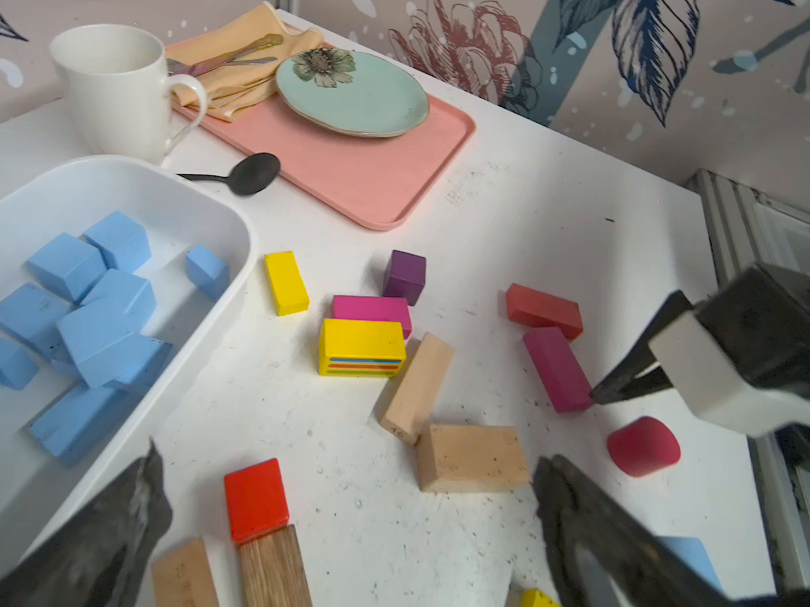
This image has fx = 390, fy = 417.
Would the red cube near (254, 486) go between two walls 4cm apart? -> yes
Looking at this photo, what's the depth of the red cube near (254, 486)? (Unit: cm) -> 21
